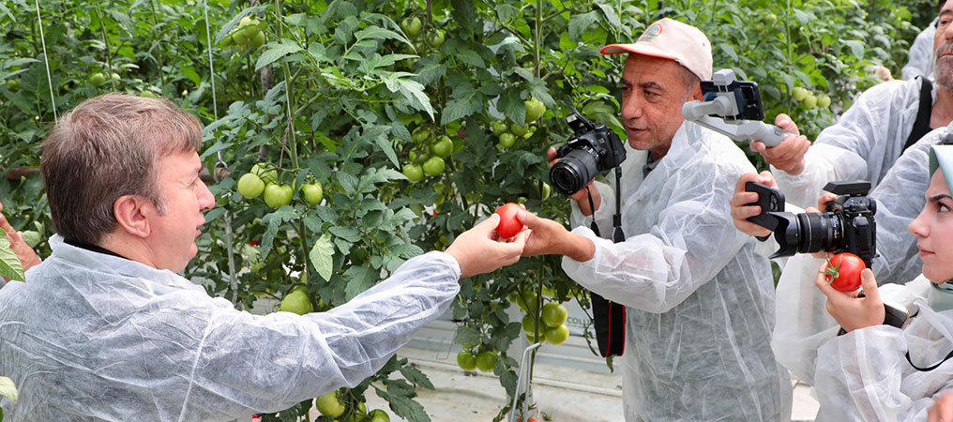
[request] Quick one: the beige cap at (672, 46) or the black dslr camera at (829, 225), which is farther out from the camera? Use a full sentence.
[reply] Of the black dslr camera at (829, 225) and the beige cap at (672, 46), the one with the larger depth is the beige cap.
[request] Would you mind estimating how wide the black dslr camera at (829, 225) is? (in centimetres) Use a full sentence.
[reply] Width-wise, the black dslr camera at (829, 225) comes in at 11 centimeters.
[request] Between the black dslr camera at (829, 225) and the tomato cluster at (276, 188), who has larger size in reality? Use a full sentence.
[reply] In actual size, the bigger of the tomato cluster at (276, 188) and the black dslr camera at (829, 225) is the black dslr camera.
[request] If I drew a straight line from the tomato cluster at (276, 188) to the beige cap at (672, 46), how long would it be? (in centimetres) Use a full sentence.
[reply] distance from the tomato cluster at (276, 188) to the beige cap at (672, 46) is roughly 86 centimeters
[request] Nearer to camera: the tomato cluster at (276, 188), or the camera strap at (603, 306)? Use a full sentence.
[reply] For the tomato cluster at (276, 188) versus the camera strap at (603, 306), closer to the camera is the tomato cluster.
